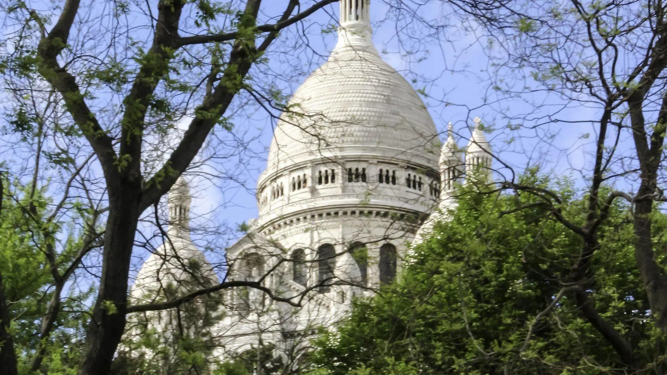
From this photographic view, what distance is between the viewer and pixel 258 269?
11352mm

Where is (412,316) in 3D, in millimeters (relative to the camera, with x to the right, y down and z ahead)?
(720, 1173, 10422)

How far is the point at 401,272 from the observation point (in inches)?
962

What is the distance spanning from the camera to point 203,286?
1021cm

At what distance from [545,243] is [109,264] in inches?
231

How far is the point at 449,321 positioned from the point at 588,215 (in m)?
9.09

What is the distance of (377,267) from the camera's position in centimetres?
1383

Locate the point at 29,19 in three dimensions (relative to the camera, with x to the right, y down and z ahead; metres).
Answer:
(-2.32, -1.28, 8.71)

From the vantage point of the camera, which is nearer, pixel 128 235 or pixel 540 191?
pixel 128 235

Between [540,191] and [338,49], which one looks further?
[338,49]

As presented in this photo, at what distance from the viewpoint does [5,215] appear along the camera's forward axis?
14.7 meters

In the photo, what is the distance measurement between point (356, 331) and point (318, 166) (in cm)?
4682

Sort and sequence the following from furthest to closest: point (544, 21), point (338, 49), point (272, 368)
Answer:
1. point (338, 49)
2. point (272, 368)
3. point (544, 21)

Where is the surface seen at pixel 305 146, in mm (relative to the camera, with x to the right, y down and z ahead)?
(-1539, -2284, 62938)

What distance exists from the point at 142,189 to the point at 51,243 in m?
1.94

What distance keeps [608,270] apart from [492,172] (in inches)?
152

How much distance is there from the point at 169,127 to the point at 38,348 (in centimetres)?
523

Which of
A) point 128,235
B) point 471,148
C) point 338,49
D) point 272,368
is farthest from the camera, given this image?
point 338,49

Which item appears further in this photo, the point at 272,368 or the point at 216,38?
the point at 272,368

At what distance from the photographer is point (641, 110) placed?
407 inches

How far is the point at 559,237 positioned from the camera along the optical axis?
2292cm

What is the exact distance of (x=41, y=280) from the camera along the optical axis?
1789cm

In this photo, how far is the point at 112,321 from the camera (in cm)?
803
